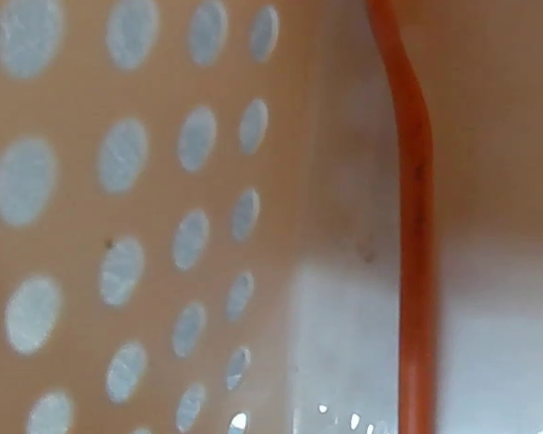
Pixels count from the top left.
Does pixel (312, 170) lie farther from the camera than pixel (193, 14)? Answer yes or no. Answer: Yes
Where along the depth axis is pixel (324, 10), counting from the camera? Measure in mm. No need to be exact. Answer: 109
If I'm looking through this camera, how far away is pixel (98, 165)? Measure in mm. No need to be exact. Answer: 70
